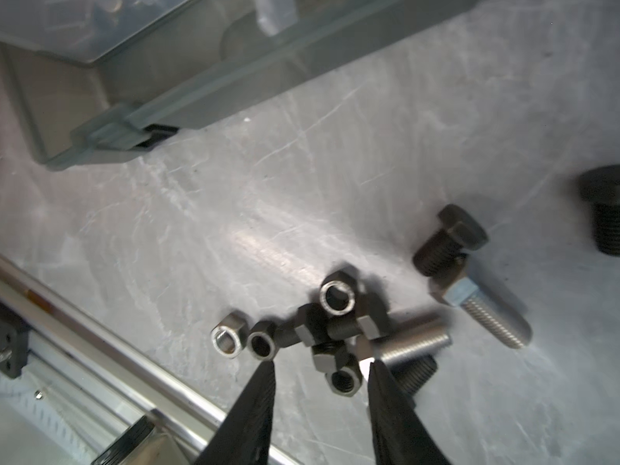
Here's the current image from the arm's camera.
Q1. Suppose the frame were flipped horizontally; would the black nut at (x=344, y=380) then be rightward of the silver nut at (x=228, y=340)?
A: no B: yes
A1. A

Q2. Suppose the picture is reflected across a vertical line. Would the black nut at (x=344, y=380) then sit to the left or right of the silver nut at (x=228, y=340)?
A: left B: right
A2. A

